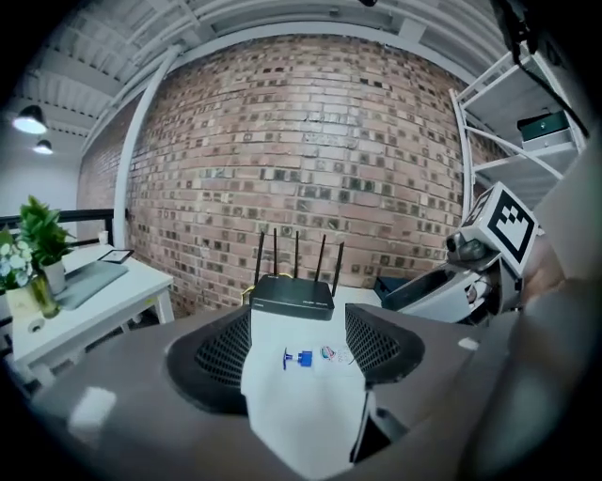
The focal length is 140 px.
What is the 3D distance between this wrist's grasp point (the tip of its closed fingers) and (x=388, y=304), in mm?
130

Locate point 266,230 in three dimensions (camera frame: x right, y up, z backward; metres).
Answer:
(-0.145, 0.033, -0.600)

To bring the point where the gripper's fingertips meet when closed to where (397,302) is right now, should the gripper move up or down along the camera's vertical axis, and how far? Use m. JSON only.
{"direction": "down", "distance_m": 0.036}

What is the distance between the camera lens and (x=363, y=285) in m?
0.59

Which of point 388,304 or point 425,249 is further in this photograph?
point 425,249

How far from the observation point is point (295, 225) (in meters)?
0.59

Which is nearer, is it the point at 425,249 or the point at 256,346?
the point at 256,346

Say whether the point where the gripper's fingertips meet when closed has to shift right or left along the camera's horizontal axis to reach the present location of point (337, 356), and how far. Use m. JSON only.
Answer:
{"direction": "right", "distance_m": 0.071}

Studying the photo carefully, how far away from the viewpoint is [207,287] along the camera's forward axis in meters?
0.68

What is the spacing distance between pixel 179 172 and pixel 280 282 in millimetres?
815

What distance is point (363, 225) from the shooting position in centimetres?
55.7

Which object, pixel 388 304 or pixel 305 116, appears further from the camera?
pixel 305 116

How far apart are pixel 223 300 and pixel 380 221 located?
86.3 cm

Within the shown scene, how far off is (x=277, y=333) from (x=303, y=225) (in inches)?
15.84

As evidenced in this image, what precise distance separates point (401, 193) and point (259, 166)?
627mm

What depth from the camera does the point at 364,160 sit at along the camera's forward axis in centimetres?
52.2

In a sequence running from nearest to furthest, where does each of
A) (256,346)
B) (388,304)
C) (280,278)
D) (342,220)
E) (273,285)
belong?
(388,304) → (256,346) → (273,285) → (280,278) → (342,220)

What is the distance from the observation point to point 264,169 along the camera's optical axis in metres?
0.57

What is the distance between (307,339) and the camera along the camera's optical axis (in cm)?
29.3

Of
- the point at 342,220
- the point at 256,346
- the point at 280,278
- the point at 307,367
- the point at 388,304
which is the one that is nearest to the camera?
the point at 388,304

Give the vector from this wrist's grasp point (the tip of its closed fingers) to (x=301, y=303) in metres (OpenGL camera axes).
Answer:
(-0.005, -0.127, -0.256)

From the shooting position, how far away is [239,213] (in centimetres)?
60.3

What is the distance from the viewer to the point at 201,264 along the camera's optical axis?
660 millimetres

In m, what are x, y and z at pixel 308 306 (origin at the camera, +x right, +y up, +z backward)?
(0.021, -0.185, -0.360)

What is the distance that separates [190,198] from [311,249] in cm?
67.2

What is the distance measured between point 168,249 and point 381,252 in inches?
45.29

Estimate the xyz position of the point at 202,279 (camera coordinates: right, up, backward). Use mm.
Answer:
(-534, -227, -673)
